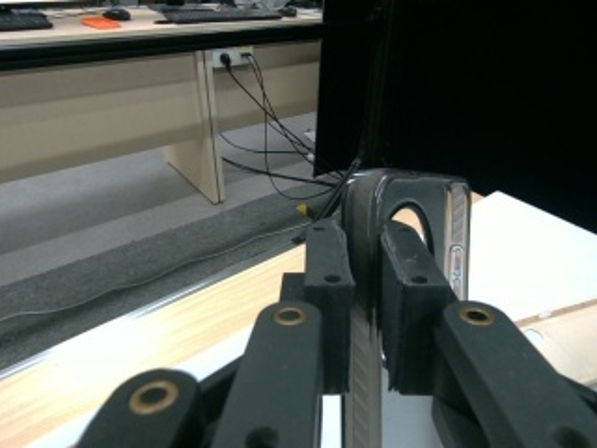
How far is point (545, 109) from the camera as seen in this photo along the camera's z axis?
99.5 cm

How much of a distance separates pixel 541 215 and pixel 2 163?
1.484 metres

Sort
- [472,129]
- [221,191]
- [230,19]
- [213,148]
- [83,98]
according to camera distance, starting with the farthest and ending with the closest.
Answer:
[221,191] > [213,148] > [230,19] > [83,98] > [472,129]

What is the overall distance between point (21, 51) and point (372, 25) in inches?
38.53

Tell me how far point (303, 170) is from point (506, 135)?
3.722 ft

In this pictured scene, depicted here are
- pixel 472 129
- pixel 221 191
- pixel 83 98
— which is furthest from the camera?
pixel 221 191

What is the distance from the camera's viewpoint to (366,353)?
0.100 meters

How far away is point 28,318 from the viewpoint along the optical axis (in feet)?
4.262

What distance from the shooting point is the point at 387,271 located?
87 millimetres

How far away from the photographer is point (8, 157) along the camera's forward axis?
130.6 centimetres

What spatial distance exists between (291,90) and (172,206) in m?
0.732

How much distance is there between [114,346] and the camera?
1.369 feet

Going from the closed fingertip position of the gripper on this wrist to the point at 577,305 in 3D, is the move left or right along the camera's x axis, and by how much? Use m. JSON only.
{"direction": "right", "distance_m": 0.285}

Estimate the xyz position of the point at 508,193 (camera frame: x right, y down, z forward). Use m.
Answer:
(0.621, -0.091, 1.155)

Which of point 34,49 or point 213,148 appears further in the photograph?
point 213,148

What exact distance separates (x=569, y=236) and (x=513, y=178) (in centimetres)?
66.0

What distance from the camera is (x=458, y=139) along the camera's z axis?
4.078 feet

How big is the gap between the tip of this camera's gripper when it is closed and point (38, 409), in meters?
0.383

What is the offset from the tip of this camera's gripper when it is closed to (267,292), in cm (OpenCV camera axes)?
(-5.3, 7.3, 36.5)

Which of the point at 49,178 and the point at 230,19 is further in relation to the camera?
the point at 49,178

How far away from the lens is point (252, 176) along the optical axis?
6.724 feet

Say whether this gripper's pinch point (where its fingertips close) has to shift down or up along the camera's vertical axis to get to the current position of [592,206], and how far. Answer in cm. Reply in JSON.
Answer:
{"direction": "up", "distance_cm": 5.1}

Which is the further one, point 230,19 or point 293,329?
point 230,19

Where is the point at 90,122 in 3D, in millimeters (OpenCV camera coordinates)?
(-693, -340, 1386)

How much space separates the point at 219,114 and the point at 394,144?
703 millimetres

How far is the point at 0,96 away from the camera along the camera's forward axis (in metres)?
1.219

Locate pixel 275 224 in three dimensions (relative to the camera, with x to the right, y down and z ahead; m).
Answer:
(-0.094, 0.004, 1.706)
